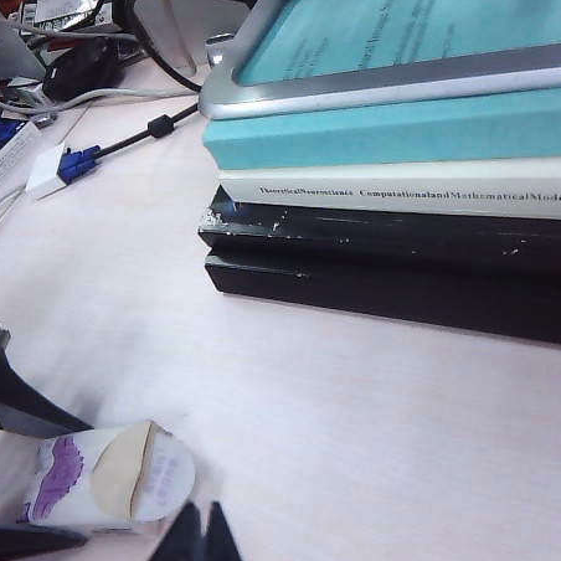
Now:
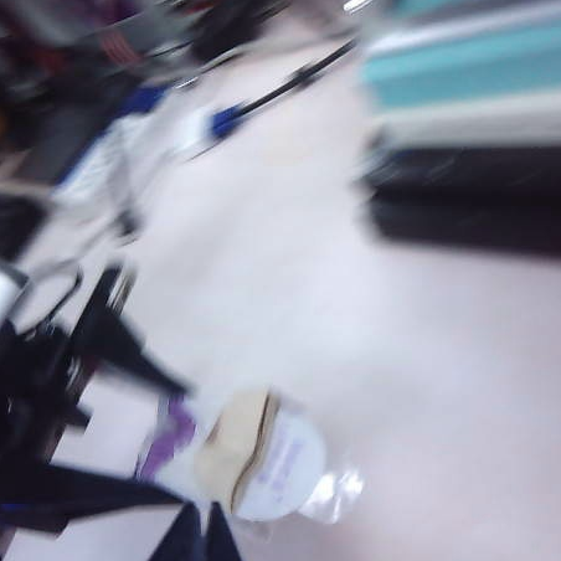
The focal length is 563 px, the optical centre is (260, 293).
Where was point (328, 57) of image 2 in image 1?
[187, 109]
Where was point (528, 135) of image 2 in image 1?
[345, 202]
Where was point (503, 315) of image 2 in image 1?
[327, 366]
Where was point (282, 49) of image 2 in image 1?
[142, 96]
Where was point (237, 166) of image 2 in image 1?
[90, 209]
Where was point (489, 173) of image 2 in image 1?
[314, 234]
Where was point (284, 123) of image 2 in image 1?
[140, 169]
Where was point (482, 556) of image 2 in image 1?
out of view
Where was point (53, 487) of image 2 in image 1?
moved
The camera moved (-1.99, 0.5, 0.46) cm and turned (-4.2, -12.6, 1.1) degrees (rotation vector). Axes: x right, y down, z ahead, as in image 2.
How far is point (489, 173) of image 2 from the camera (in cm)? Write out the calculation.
Match in image 1: (314, 234)
Lens distortion: small
With the camera's turn undone = (314, 234) rotated by (4.2, 12.6, -1.1) degrees = (444, 186)
Parallax in x = 444 - 489 = -45 px
Pixels from centre = 444 - 260 = 184 px
Depth = (focal length * move right - pixels from centre * move ahead) / parallax = (563 * (-1.99) - 184 * 0.46) / (-45) = (-1120.37 - 84.64) / (-45) = -1205.01 / (-45) = 26.8 cm
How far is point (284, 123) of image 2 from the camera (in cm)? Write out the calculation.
Match in image 1: (140, 169)
Lens distortion: small
With the camera's turn undone = (140, 169) rotated by (4.2, 12.6, -1.1) degrees = (262, 129)
Parallax in x = 262 - 284 = -22 px
Pixels from centre = 262 - 260 = 2 px
Depth = (focal length * move right - pixels from centre * move ahead) / parallax = (563 * (-1.99) - 2 * 0.46) / (-22) = (-1120.37 - 0.92) / (-22) = -1121.29 / (-22) = 51.0 cm
